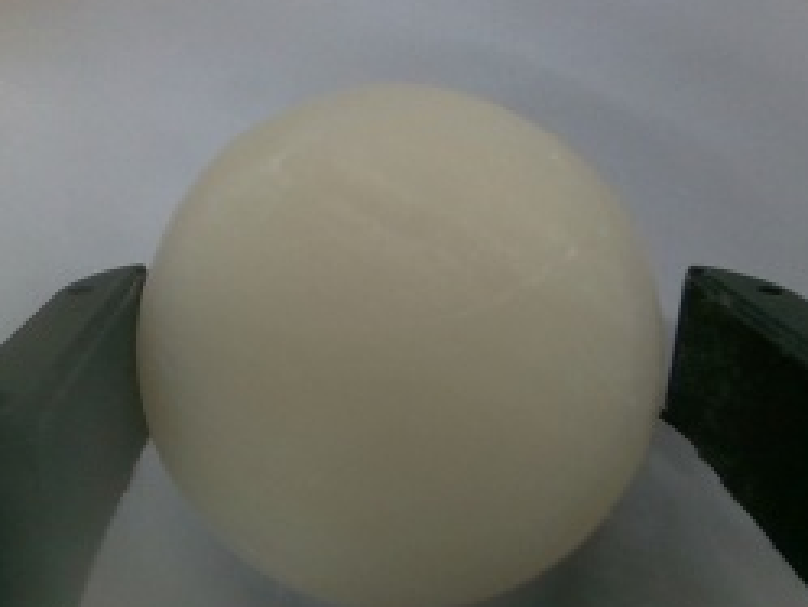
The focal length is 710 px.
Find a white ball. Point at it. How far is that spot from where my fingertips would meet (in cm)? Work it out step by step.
Where the fingertips would meet: at (404, 316), depth ≈ 11.2 cm
White ball: at (404, 368), depth ≈ 7.2 cm
Ahead = object depth - fingertip depth = 7.2 - 11.2 = -4.0 cm
Right of the fingertips ≈ -0.3 cm
Down from the fingertips ≈ 0.2 cm
Total distance = √(ahead² + right² + down²) = √((-4.0)² + (-0.3)² + 0.2²) = 4.0 cm
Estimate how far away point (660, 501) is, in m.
0.11
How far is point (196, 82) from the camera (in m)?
0.13
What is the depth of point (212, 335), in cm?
7.6
